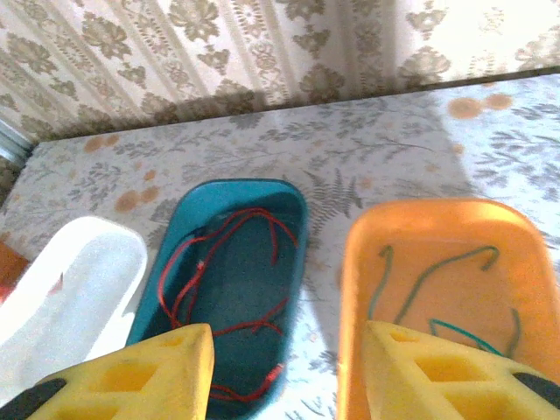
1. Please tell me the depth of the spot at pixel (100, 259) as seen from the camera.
47.9cm
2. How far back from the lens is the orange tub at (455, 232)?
34.5cm
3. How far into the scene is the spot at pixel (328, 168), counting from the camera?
45.3cm
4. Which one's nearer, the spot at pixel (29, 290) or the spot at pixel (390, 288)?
the spot at pixel (390, 288)
